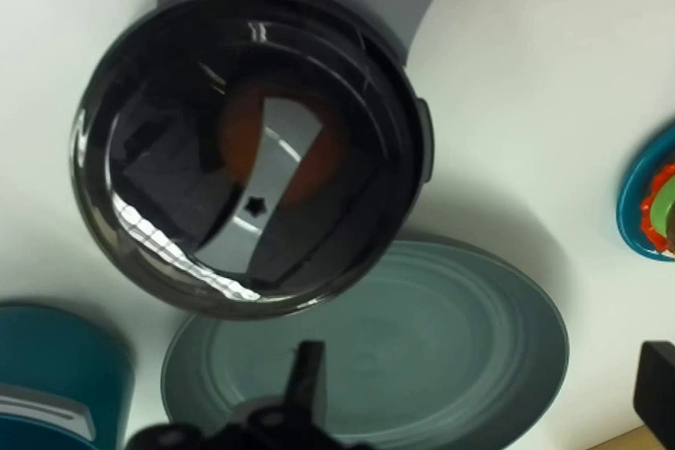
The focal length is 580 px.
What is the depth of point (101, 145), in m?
0.19
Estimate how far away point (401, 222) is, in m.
0.21
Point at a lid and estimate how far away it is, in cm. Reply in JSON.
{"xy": [176, 213], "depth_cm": 20.3}
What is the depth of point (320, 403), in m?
0.14
